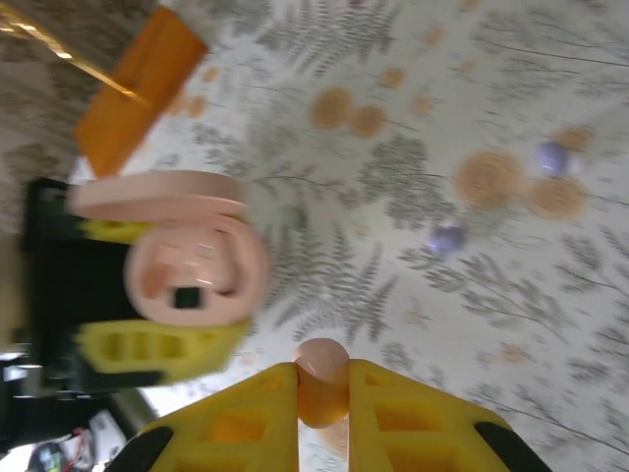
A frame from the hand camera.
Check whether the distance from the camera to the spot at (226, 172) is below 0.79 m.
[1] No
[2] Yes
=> [2]
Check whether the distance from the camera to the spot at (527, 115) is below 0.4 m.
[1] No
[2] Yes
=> [2]
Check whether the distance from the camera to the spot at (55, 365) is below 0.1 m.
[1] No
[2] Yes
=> [1]
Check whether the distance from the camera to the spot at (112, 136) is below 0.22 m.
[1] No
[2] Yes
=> [1]
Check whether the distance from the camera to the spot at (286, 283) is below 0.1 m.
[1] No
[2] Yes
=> [1]
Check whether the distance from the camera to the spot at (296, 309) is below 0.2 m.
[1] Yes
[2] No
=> [2]
